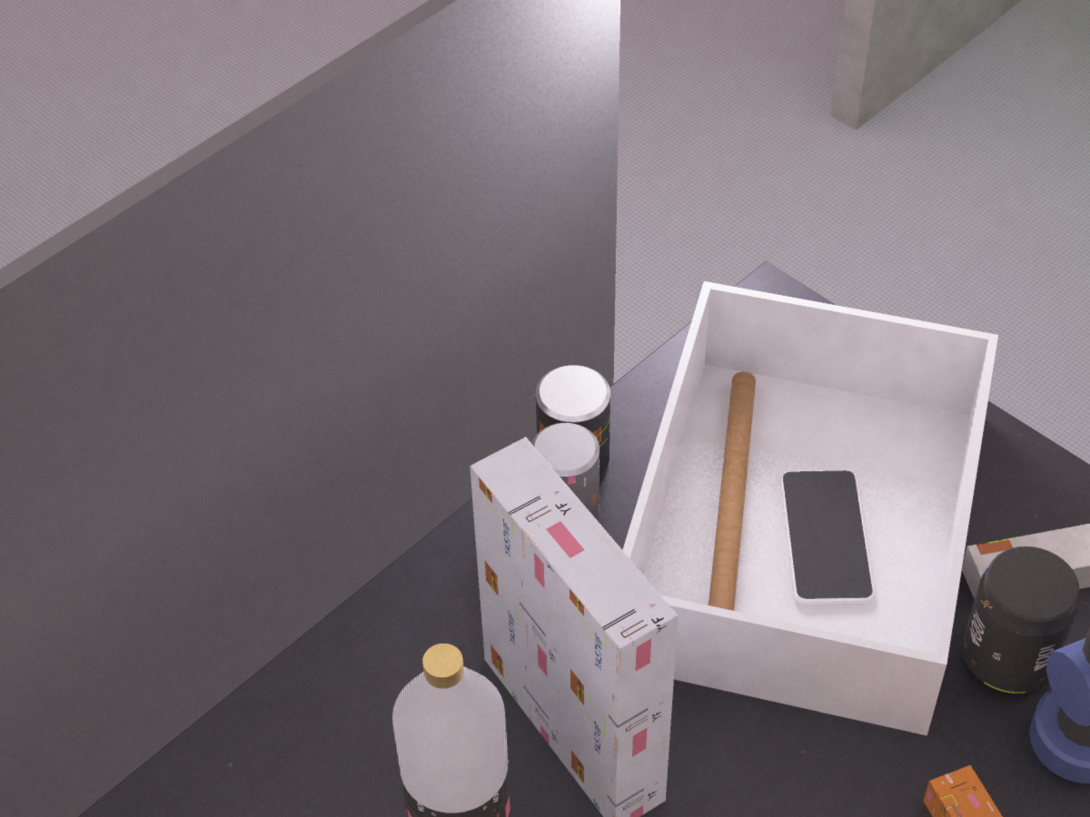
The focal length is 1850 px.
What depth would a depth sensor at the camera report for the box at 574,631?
approx. 1.48 meters
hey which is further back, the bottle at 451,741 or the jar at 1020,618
the jar
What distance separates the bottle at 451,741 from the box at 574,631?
approx. 0.14 meters
